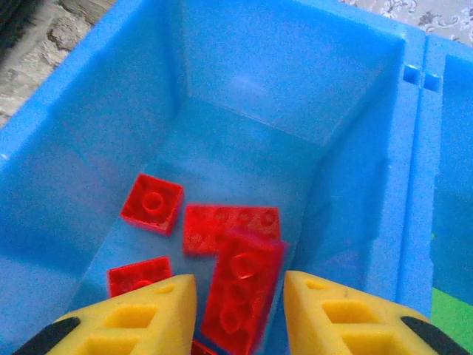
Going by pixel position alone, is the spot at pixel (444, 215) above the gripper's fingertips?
Yes
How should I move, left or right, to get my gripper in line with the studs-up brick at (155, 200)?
left
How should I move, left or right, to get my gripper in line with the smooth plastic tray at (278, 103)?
right
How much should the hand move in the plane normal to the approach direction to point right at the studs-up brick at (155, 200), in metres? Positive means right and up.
-0.054, -0.022
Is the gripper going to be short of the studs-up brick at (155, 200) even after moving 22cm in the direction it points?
No
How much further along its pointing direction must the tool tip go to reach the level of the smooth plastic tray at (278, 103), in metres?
0.139
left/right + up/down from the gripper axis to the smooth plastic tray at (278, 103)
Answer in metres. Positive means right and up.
0.028, 0.032
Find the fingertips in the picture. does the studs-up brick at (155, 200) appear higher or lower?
Higher
